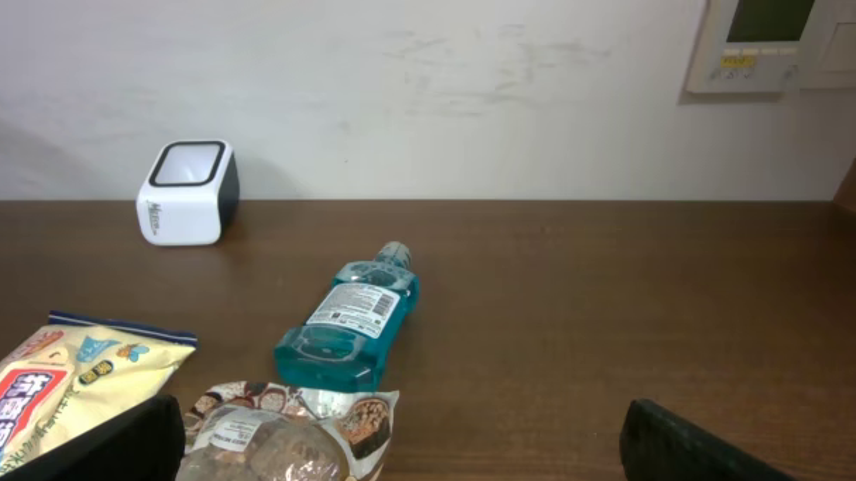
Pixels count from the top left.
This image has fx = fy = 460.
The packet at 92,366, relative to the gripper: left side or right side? left
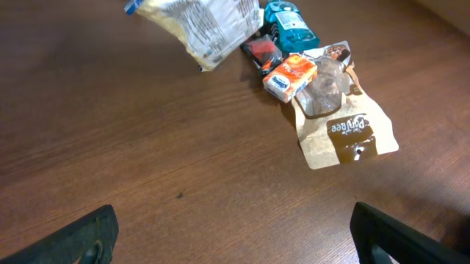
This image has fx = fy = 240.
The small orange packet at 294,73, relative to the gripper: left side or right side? right
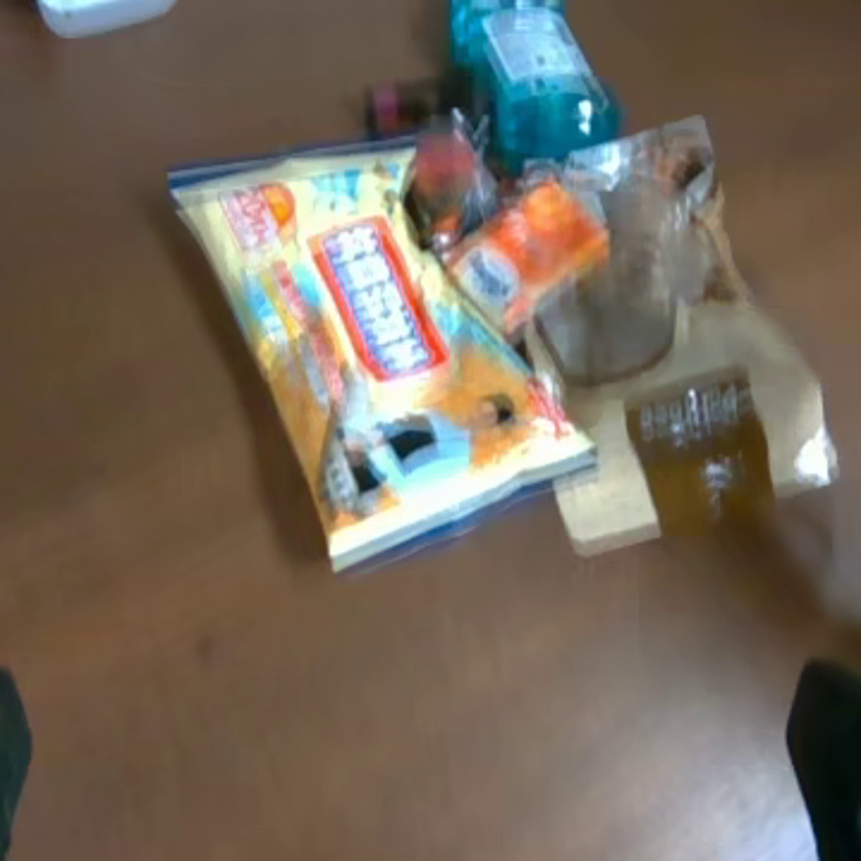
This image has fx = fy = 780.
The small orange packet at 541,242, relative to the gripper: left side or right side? right
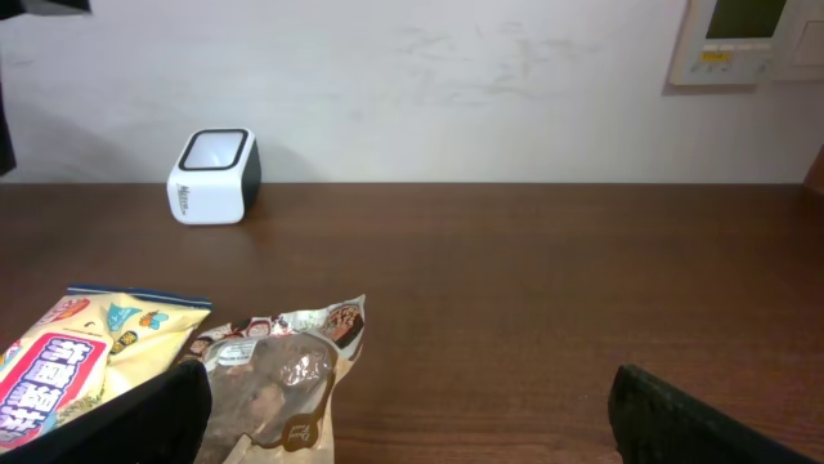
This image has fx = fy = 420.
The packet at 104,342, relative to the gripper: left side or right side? left
